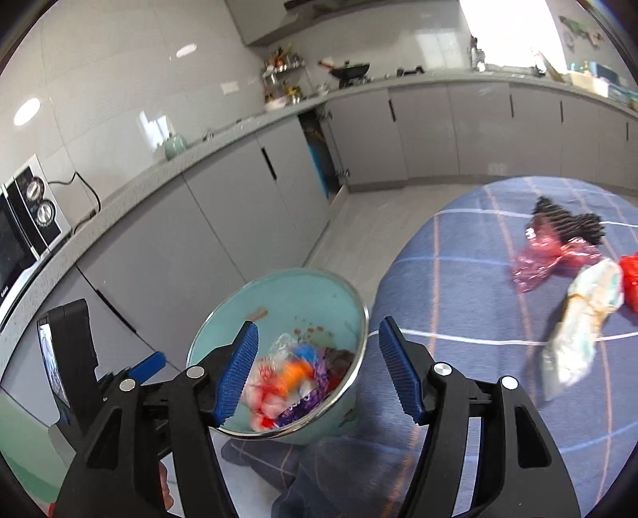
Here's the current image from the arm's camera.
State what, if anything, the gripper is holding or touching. The gripper's jaws are open and don't appear to be holding anything.
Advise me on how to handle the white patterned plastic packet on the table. Grip it gently around its middle and lift it slowly, since the thin plastic could tear or slip.
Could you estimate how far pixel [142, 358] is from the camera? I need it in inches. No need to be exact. 19 in
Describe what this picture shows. A gripper with blue-padded jaws is in a kitchen with grey cabinets, near a light teal bin of colourful wrappers and a round table with a blue checked cloth holding a few plastic-wrapped items and dark ridged objects.
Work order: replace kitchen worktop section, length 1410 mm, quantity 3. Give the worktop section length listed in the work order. 1410 mm
